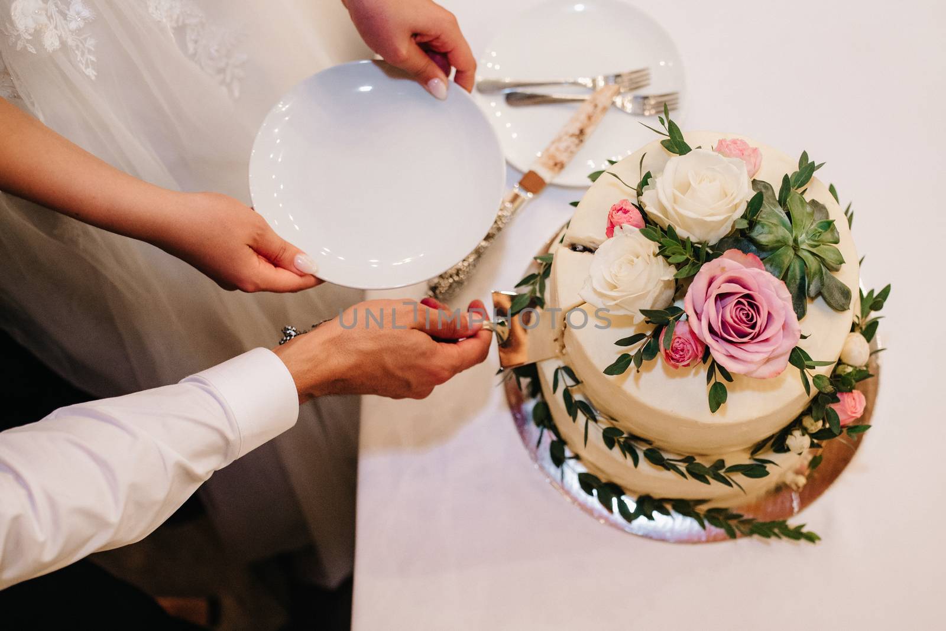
what is distance of the white plate at (376, 175) to the camera
[mm] Reply in plain English.
623 mm.
what is distance of the cake server at (532, 184) to the camera
[mm] Reply in plain English.
666 mm.
what is distance of the shirt cuff to the camera
[mm] Reply in plain English.
502 mm.
what is distance of the spot at pixel (106, 68) to the camera
[mm] Reply in plain English.
567 mm.
what is distance of the spot at pixel (702, 83) to the camera
[mm] Reply in plain English.
739 mm.
what is distance of the fork at (585, 81) to the camera
[mm] Reply in plain English.
685 mm.
How far off is the spot at pixel (410, 435) from whoever took this picture, in mm? Reply in plain English.
The spot at pixel (410, 435) sits about 654 mm away.
